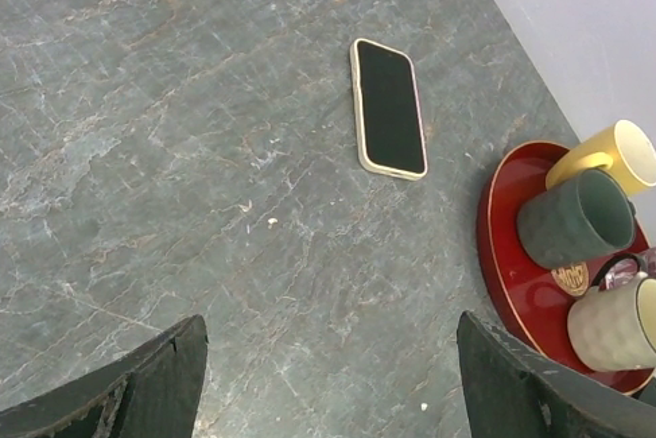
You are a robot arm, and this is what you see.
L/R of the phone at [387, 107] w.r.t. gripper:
Right
